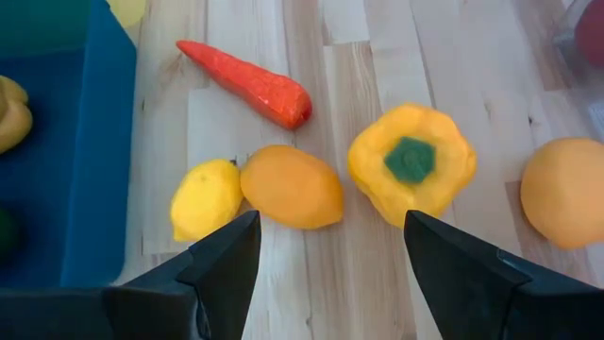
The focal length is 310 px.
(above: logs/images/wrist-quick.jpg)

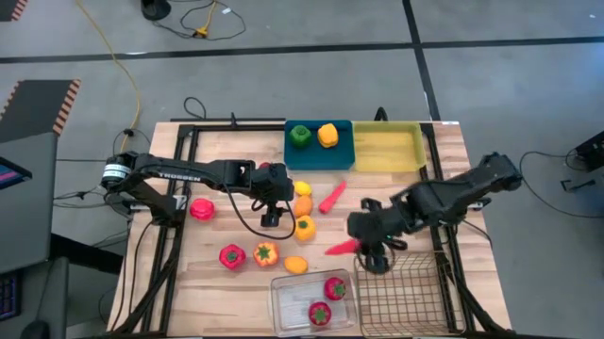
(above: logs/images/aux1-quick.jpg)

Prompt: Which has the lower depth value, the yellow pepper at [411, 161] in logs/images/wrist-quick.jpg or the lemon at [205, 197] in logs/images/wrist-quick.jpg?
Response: yellow pepper

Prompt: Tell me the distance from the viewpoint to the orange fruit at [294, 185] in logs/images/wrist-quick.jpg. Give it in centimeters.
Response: 20.5

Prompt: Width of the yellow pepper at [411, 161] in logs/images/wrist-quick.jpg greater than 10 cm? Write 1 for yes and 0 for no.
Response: 0

